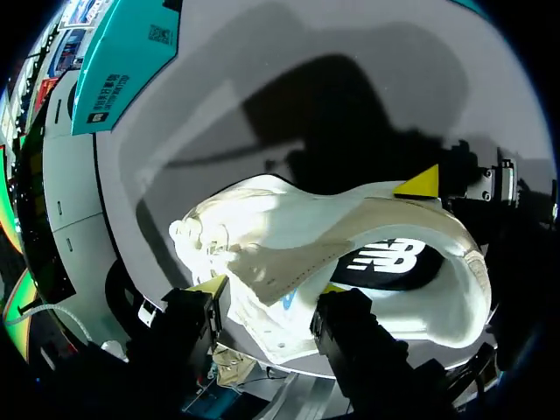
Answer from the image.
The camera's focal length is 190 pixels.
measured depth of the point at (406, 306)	8.8 cm.
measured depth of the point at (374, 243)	11.8 cm.
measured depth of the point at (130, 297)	165.2 cm.
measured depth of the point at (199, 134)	20.5 cm.
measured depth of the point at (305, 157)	16.1 cm.
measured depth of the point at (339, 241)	7.7 cm.
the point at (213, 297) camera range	8.3 cm.
